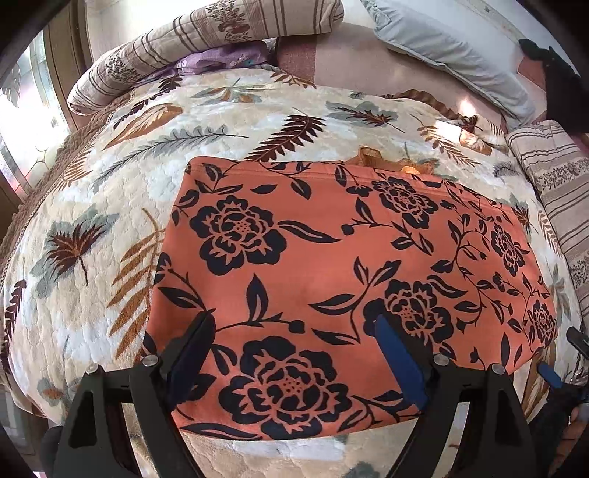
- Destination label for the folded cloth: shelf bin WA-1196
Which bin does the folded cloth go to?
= bin WA-1196
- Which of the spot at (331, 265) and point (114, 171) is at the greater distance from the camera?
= point (114, 171)
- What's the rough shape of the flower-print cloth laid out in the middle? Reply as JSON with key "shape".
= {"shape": "rectangle"}
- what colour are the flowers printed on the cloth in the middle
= black or very dark navy
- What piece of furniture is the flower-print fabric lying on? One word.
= Bed
